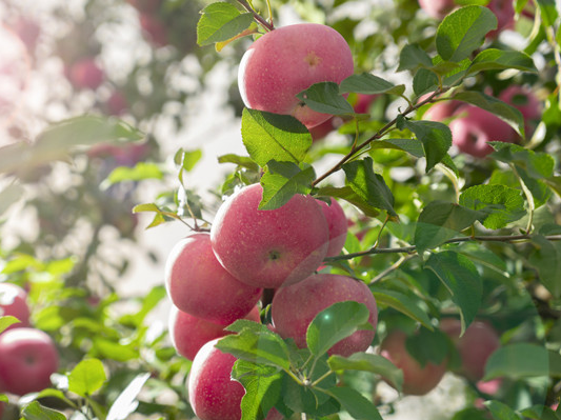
What's the z-distance of the green leaf at 459,282 from the camera?
[A] 0.492 meters [B] 0.225 meters
-> A
Is the pink apple at 293,68's width bigger than 0.2 meters?
[A] Yes [B] No
-> B
Measure the straight-line distance from the apple at 269,238 to the pink apple at 293,68.
[A] 0.230 meters [B] 0.466 meters [C] 0.114 meters
-> C
